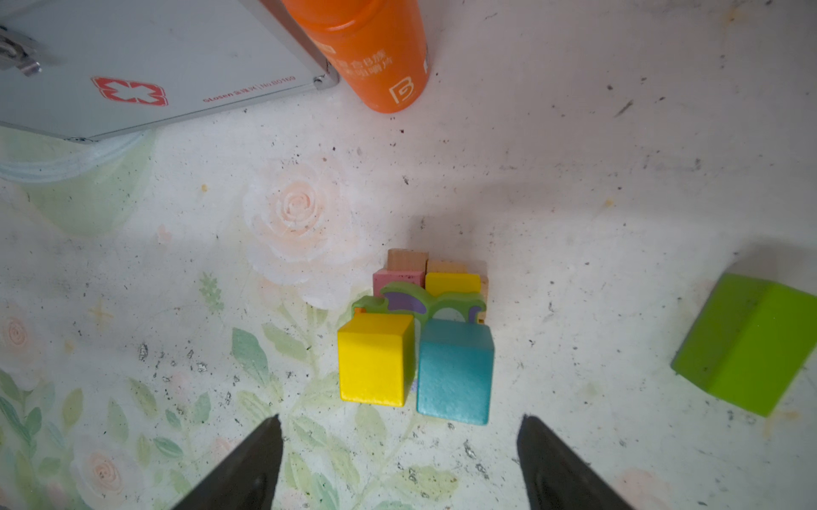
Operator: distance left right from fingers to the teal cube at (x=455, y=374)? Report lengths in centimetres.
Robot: Maybe 2.3 centimetres to the right.
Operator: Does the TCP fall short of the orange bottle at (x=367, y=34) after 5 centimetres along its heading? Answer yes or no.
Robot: yes
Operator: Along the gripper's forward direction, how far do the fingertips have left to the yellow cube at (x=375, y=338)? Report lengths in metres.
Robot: The yellow cube at (x=375, y=338): 0.033 metres.
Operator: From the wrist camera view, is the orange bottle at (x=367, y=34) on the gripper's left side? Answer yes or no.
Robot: yes
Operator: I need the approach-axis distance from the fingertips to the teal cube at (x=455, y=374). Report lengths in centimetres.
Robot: 2.2 centimetres forward.
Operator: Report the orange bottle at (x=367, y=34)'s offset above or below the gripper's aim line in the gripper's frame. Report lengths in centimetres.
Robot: It's 11.6 centimetres up.
